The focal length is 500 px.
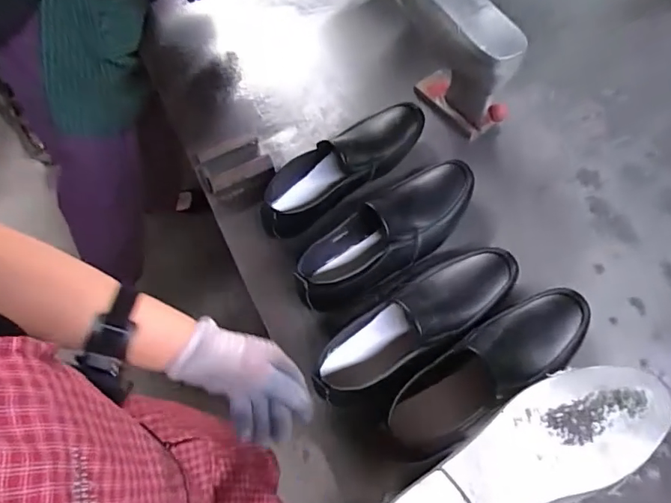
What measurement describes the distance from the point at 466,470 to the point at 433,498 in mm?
37

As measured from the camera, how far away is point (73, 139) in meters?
0.992

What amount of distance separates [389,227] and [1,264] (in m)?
0.432

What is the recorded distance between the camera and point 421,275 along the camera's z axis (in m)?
0.659

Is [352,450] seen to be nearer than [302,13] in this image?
Yes

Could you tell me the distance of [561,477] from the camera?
41.9 centimetres

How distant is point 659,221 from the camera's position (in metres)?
0.727

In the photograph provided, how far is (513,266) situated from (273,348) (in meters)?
0.350

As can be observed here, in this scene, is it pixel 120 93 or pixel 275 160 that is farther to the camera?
pixel 120 93

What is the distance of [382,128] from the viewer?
2.517 ft

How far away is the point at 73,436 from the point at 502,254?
21.20 inches

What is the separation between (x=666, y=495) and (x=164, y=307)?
0.587m

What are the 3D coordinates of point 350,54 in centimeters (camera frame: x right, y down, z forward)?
(2.9, -39.5, 100.6)

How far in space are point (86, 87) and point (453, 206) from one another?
69.0 centimetres

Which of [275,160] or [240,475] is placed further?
[275,160]

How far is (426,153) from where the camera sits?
784 mm

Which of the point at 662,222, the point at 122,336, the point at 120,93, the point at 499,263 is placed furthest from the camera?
the point at 120,93

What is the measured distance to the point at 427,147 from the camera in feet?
2.601

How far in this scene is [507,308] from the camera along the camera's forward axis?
0.631 meters

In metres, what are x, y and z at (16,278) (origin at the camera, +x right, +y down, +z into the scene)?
(-0.252, 0.021, 0.393)

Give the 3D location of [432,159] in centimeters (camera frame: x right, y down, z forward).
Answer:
(15.0, -14.3, 77.8)

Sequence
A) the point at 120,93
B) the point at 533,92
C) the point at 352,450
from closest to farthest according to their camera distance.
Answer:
the point at 352,450 → the point at 533,92 → the point at 120,93

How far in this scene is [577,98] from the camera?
2.682 feet
